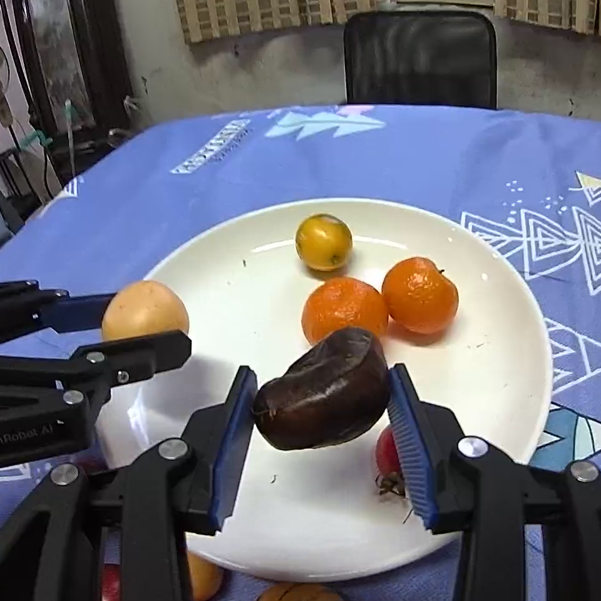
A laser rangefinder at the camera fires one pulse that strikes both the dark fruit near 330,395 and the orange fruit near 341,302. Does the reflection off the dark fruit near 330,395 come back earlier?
yes
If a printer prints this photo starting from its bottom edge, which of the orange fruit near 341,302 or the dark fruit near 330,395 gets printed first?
the dark fruit
